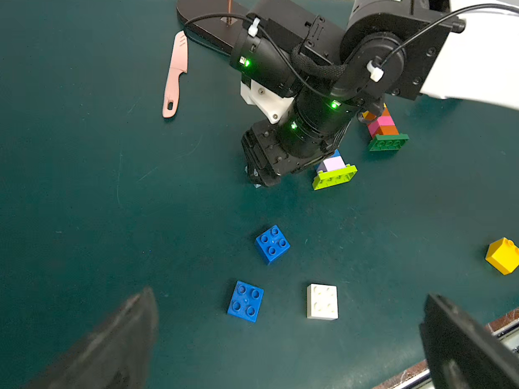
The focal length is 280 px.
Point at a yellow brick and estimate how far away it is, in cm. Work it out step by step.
Location: (505, 257)
Edge pixels: (494, 267), (514, 243)
Size in pixels = sqrt((514 - 494)^2 + (267 - 243)^2) = 31 px
Physical size ≈ 4.3 cm
Distance = focal length * physical size / size in pixels = 280 * 4.3 / 31 = 38.8 cm
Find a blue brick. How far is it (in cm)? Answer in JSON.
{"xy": [248, 295], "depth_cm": 31.4}
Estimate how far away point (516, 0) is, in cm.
72.2
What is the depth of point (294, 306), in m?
0.330
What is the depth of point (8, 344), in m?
0.261
